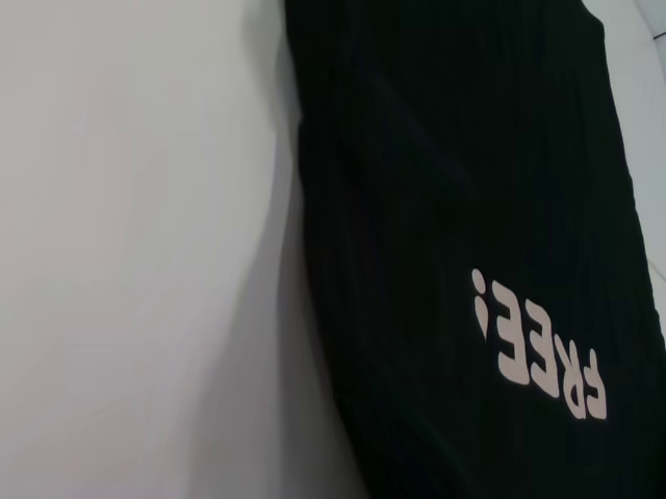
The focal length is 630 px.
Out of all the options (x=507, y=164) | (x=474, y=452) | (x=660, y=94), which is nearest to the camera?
(x=474, y=452)

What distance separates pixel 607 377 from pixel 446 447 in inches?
9.39

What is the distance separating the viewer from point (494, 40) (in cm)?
44.8

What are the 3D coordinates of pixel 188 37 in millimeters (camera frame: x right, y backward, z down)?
(-47, -218, -74)

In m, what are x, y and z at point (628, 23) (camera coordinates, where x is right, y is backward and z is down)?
(0.438, -0.927, -0.335)

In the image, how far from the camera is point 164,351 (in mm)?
176

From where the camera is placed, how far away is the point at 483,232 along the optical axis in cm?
35.4

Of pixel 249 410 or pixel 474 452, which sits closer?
pixel 249 410

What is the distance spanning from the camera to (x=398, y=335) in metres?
0.252

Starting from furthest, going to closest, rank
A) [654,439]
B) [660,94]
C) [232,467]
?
1. [660,94]
2. [654,439]
3. [232,467]

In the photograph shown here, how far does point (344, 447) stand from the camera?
221 millimetres

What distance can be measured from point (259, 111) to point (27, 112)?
90mm

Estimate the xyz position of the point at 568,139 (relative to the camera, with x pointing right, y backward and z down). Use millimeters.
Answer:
(198, -522, -93)

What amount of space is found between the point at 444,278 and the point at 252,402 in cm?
13.9

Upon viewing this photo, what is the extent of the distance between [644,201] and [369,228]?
557mm

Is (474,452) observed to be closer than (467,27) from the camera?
Yes

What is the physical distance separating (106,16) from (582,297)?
1.215 ft

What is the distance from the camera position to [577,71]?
598 mm

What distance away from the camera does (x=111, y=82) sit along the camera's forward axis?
0.617 ft

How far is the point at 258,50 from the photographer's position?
0.247 metres

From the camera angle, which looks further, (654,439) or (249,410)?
(654,439)

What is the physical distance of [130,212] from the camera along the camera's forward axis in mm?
180

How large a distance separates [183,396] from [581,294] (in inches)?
13.78
